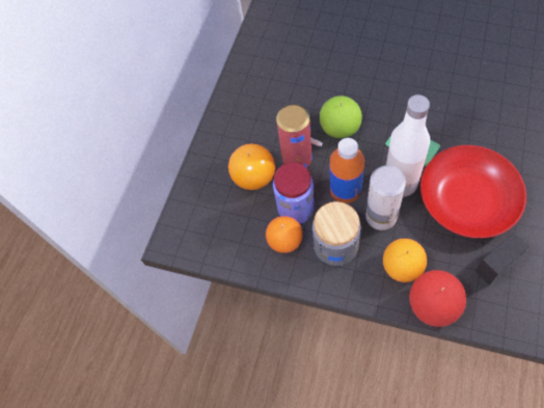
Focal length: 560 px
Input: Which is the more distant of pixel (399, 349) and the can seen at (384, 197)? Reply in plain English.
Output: Of pixel (399, 349) and the can seen at (384, 197), the one with the larger depth is pixel (399, 349).
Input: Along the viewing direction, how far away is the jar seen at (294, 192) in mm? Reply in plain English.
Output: The distance from the camera to the jar seen at (294, 192) is 859 mm.
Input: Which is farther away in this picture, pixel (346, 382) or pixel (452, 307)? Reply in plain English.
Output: Between pixel (346, 382) and pixel (452, 307), the greater distance from the camera belongs to pixel (346, 382).
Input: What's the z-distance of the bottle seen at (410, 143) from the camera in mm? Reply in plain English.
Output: Measured from the camera, the bottle seen at (410, 143) is 822 mm away.
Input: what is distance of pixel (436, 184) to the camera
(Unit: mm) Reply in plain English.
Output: In camera coordinates, pixel (436, 184) has a depth of 954 mm.
